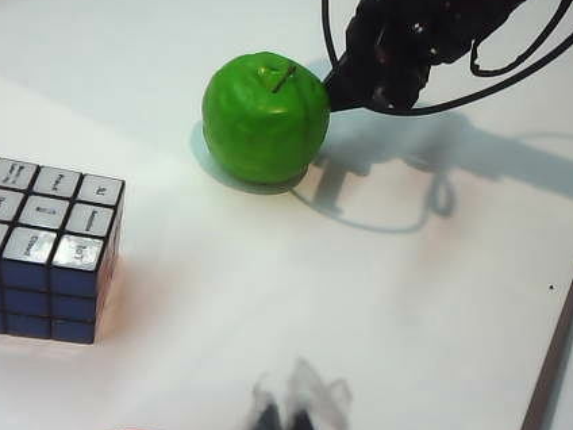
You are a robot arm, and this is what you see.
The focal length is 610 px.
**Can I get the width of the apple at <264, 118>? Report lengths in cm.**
7.8 centimetres

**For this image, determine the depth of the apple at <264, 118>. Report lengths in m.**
0.356 metres

